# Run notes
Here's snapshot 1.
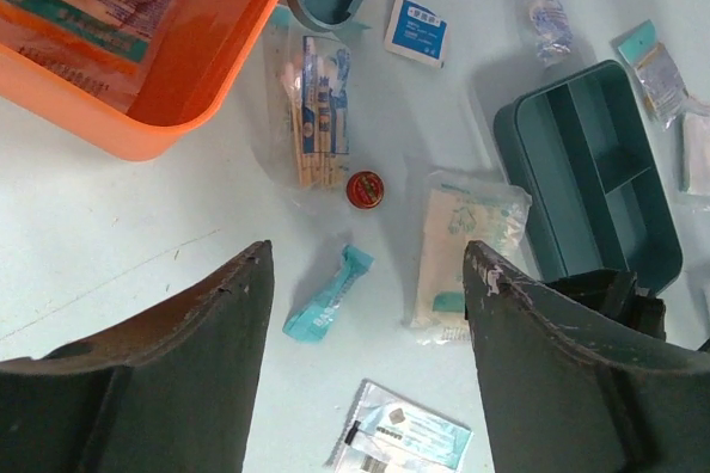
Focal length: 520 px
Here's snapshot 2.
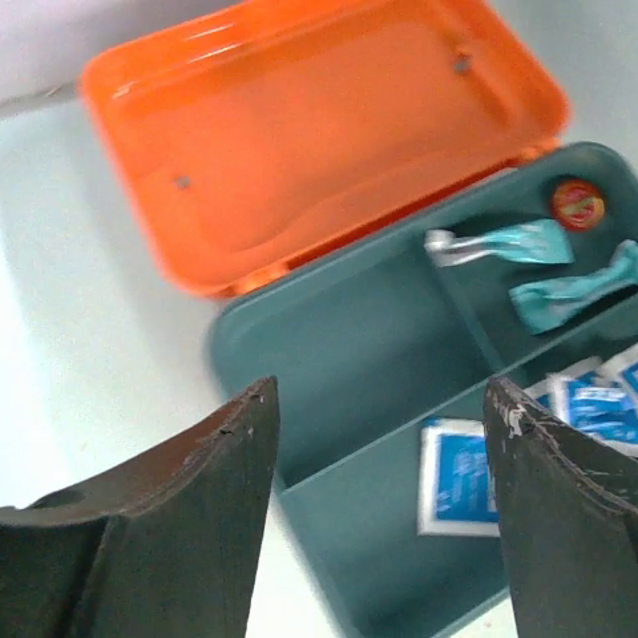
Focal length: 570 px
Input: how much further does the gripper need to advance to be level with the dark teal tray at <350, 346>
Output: Estimated 7.9 cm.
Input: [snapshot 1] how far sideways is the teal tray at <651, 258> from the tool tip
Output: Just about 27.3 cm right.
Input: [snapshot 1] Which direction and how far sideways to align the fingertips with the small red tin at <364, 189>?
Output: 0.4 cm left or so.
